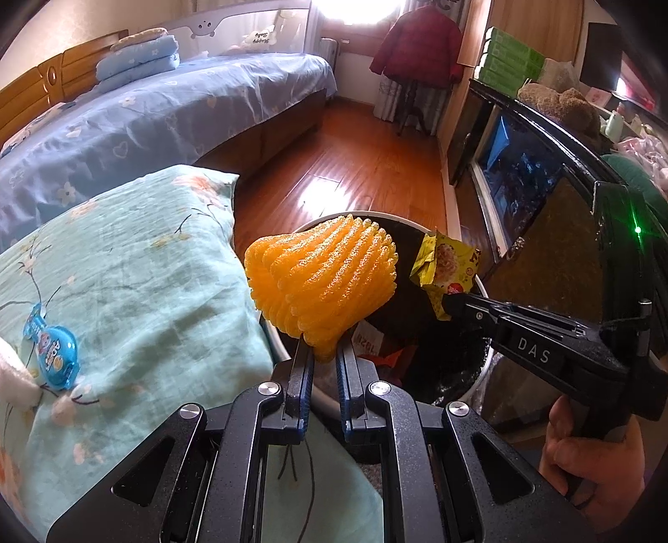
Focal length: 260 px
Need the farther of point (382,417) and point (372,345) from the camera.
=> It's point (372,345).
Give me the depth of point (360,397). Use cm. Round it.
=> Around 7cm.
Let me check the distance from point (372,345) to point (382,417). Use cm. Round it.
=> roughly 28cm
Please compute the straight-line distance between point (360,397) and point (236,87). Use cm. Round it.
=> ~85cm
How far apart are point (410,101) and point (285,150) in real space, point to point? Use cm. Round it.
=> Roughly 126cm.
Point (218,265) and point (285,150): which one is nearer to the camera?
=> Point (218,265) is nearer the lens.
